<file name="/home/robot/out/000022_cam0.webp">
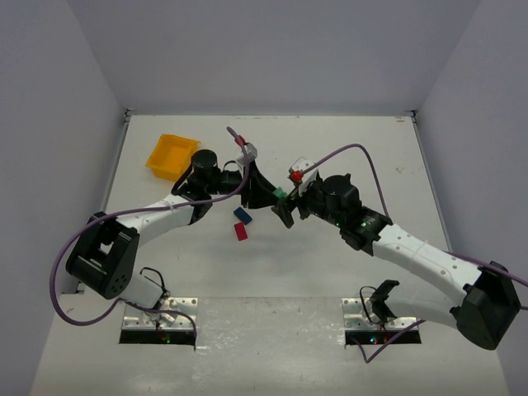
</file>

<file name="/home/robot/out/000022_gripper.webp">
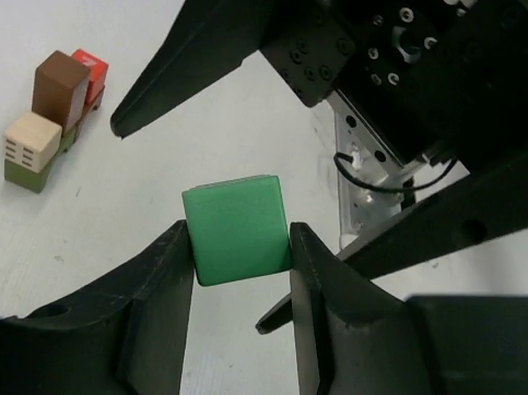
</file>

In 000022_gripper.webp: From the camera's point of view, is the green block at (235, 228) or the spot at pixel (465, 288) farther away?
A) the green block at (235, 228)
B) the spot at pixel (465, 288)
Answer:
B)
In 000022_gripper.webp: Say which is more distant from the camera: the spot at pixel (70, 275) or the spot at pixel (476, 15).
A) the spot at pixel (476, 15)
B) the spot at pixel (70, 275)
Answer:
B)
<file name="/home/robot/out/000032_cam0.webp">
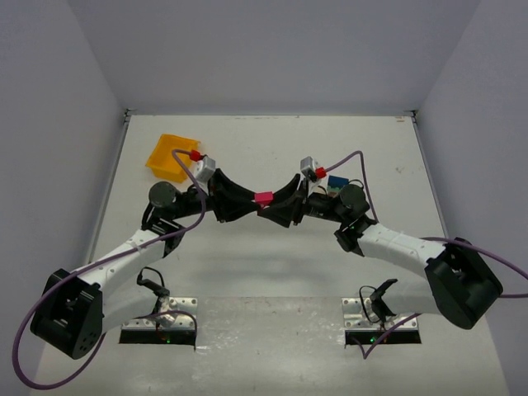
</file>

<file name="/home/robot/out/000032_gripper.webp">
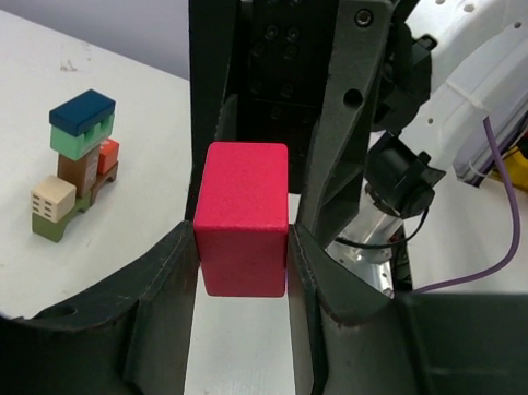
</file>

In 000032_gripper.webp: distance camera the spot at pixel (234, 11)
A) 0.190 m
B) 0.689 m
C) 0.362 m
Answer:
A)
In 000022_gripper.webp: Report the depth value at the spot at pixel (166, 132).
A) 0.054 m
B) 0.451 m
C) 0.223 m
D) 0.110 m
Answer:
B)
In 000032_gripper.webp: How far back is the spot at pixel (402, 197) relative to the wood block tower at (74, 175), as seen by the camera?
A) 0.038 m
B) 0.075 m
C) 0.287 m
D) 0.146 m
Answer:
B)
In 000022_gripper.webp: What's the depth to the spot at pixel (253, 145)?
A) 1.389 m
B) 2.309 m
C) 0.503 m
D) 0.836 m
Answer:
C)
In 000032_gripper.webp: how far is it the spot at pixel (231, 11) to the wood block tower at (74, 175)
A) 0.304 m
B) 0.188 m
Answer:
A)
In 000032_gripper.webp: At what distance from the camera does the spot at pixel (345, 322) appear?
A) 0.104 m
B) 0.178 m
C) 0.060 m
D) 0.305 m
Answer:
C)
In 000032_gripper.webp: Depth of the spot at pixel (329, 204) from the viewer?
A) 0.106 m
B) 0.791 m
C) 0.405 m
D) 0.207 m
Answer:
D)
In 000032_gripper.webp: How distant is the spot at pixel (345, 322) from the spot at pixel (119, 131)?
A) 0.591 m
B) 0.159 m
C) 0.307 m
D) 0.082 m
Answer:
A)
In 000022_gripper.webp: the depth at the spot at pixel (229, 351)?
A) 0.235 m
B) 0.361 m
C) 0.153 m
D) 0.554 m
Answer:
B)
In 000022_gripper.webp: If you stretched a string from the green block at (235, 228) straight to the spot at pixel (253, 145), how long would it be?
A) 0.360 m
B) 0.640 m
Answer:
A)
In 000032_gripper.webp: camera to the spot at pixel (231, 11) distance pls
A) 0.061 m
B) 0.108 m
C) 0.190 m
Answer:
C)
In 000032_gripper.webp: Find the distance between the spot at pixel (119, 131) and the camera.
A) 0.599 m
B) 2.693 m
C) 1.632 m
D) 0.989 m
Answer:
A)
